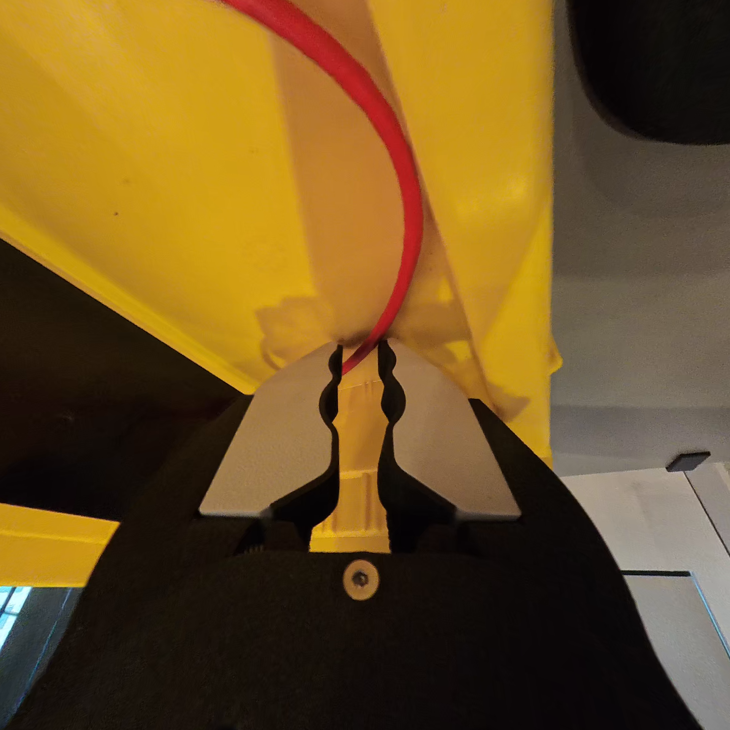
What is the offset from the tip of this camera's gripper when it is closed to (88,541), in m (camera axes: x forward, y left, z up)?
(0.062, 0.184, -0.127)

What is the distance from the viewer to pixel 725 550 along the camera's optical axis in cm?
162.8

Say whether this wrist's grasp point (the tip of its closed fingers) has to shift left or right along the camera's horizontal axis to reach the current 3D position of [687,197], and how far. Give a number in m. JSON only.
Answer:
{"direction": "right", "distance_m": 0.096}

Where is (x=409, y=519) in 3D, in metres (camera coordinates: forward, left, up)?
(0.072, -0.010, -0.036)

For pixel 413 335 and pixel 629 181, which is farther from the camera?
pixel 413 335

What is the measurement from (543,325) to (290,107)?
3.02 inches

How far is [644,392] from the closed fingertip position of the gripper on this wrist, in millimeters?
171

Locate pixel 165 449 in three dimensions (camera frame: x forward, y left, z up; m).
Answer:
(0.132, 0.086, -0.036)

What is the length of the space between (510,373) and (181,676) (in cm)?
8.1

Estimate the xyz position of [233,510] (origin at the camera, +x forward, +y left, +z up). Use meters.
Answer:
(0.063, 0.027, -0.030)

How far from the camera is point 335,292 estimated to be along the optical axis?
119mm

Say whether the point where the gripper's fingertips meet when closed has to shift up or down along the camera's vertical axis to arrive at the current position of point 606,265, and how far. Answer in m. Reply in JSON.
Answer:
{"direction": "up", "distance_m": 0.027}

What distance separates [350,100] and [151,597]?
107mm

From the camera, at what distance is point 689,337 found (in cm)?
14.0

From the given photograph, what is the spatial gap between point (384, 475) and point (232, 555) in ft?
0.120

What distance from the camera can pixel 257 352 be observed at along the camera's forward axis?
0.152 m

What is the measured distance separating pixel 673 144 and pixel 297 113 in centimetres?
9.6

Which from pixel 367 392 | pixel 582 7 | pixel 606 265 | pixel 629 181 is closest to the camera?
pixel 582 7

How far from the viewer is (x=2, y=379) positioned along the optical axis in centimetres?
9.4

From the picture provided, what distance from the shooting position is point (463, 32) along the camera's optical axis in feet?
0.109

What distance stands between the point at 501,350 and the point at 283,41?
80mm

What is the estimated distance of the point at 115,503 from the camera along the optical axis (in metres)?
0.112

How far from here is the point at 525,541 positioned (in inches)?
2.31

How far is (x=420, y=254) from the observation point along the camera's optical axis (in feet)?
0.345

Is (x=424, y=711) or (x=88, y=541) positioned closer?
(x=424, y=711)

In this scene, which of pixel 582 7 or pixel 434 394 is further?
pixel 434 394

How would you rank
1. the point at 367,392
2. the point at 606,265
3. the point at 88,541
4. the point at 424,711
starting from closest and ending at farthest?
1. the point at 424,711
2. the point at 606,265
3. the point at 367,392
4. the point at 88,541
